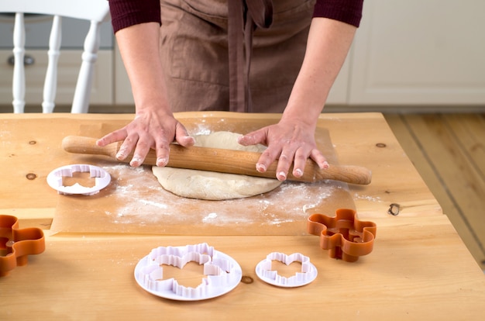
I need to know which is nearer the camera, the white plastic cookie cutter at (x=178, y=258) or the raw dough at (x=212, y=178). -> The white plastic cookie cutter
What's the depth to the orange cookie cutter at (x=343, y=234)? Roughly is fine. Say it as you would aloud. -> One hundred twenty-eight centimetres
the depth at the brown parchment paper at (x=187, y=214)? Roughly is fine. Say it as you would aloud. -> One hundred thirty-two centimetres
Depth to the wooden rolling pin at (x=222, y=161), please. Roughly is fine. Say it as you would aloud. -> One hundred forty-one centimetres
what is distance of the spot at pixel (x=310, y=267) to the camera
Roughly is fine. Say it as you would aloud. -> One hundred twenty centimetres
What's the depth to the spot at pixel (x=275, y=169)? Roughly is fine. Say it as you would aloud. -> One hundred forty-one centimetres
